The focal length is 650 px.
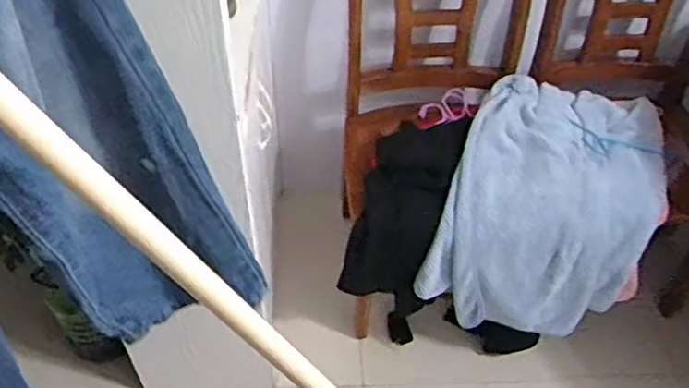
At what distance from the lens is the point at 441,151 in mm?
1387

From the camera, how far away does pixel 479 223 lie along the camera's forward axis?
1.25m

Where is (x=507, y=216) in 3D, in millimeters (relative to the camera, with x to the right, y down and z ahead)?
(311, 43, 1232)

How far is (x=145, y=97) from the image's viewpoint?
524 millimetres

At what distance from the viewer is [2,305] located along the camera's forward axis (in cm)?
135.1

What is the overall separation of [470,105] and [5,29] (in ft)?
3.96

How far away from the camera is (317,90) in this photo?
164.7 cm

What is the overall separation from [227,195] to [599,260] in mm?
764

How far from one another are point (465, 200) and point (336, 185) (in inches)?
22.22

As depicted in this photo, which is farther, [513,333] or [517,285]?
[513,333]

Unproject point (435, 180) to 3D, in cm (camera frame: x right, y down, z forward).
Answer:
(19.2, -2.8, 136.1)

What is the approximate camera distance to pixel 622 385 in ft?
5.17

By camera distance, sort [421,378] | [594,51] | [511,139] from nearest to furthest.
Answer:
[511,139] < [594,51] < [421,378]

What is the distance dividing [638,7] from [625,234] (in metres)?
0.47

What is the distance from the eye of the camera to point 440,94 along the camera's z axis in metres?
1.50

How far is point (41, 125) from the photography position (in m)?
0.31

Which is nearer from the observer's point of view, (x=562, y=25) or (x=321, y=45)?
(x=562, y=25)

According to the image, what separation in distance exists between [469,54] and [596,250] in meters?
0.51

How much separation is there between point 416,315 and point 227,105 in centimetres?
83.9

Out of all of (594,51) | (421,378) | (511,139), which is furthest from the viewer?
(421,378)

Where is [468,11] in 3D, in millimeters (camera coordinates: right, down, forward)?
(266, -391, 1386)

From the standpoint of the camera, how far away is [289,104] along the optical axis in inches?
64.41
